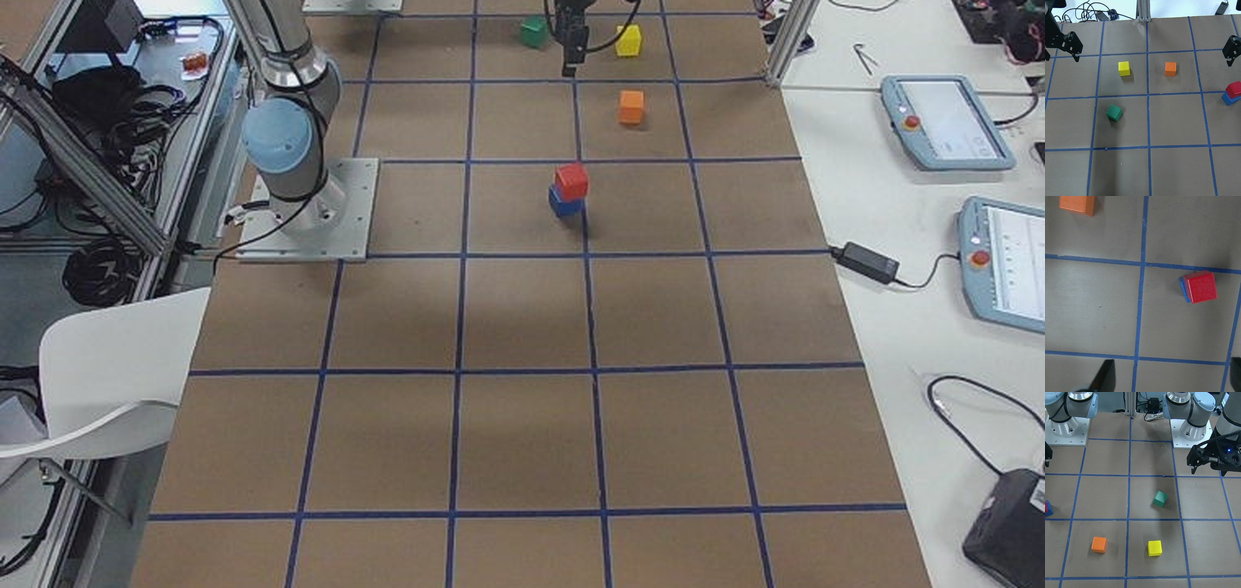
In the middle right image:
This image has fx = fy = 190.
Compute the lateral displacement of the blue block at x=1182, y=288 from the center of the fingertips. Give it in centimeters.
right 4.0 centimeters
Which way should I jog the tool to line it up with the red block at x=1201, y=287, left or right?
right
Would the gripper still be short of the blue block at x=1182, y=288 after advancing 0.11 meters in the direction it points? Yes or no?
yes
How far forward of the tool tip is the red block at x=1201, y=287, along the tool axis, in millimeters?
around 201 millimeters
